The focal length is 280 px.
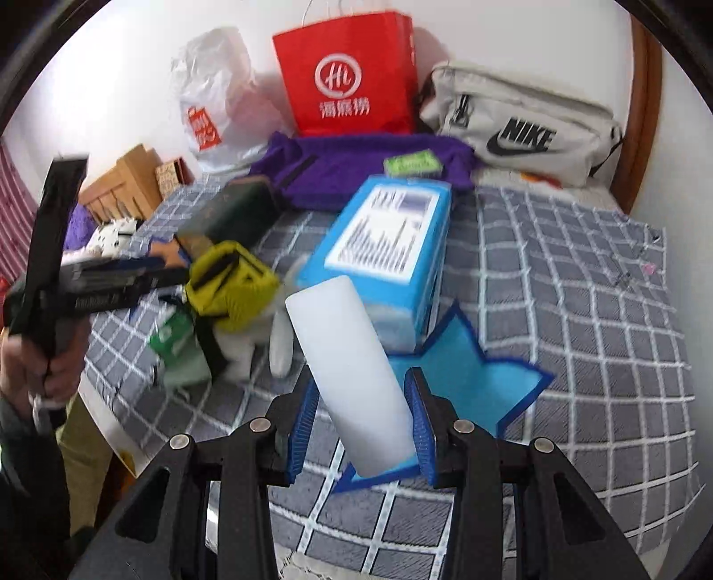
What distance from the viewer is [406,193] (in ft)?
0.783

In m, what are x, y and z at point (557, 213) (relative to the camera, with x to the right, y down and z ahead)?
(0.272, -0.126, 0.296)

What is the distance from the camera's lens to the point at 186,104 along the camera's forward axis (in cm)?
35.2

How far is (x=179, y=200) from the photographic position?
0.460 m

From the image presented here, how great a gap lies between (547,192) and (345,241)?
0.346 m

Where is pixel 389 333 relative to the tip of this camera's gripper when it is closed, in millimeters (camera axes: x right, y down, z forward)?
(19, -15, 69)

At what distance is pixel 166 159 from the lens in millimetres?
715

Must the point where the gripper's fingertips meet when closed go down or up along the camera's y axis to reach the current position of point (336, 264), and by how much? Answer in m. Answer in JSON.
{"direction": "up", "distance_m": 0.065}

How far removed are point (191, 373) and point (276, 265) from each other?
145 mm

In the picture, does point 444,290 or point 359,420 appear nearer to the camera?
point 359,420

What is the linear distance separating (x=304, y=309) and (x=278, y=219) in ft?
0.884

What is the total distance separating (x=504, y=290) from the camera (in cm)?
22.4

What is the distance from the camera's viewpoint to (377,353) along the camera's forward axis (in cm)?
10.9

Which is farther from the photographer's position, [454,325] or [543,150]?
[543,150]

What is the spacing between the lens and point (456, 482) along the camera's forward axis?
0.199 ft

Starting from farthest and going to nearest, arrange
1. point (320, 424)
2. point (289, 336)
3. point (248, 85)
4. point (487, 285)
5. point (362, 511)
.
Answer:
1. point (248, 85)
2. point (487, 285)
3. point (289, 336)
4. point (320, 424)
5. point (362, 511)

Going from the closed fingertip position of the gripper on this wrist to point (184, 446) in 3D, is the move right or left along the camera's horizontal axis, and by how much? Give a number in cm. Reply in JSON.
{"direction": "left", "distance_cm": 5.3}

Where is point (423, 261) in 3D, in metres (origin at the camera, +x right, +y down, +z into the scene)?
(0.043, -0.029, 0.188)

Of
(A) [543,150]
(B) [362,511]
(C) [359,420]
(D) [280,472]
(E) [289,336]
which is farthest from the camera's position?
(A) [543,150]

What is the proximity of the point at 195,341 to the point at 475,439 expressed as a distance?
239mm

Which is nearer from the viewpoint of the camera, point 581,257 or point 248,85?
point 581,257

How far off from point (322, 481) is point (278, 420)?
0.362ft

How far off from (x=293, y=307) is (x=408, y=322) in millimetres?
85

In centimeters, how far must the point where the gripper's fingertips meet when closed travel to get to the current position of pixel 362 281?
7.4

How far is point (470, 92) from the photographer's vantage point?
313 millimetres

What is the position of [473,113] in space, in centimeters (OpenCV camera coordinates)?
(17.6, -30.3, 33.4)

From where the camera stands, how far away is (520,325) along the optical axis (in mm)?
194
